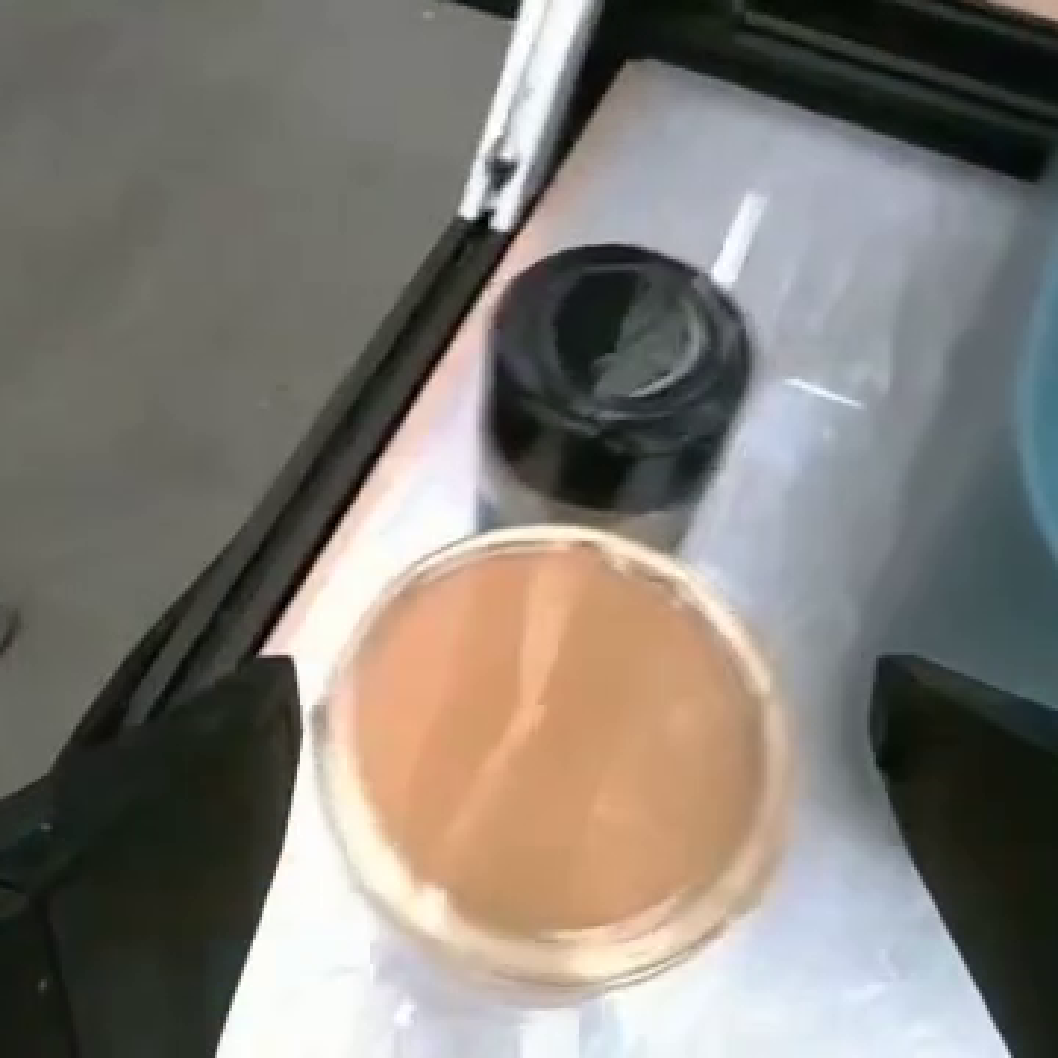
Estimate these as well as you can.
Input: Would a ruler show the tan-lidded jar at pixel (553, 747) as wider than 0.1 m?
Output: Nope.
Input: Farther one, the tan-lidded jar at pixel (553, 747) or the black-lidded jar at pixel (612, 377)? Answer in a sentence.
Output: That's the black-lidded jar.
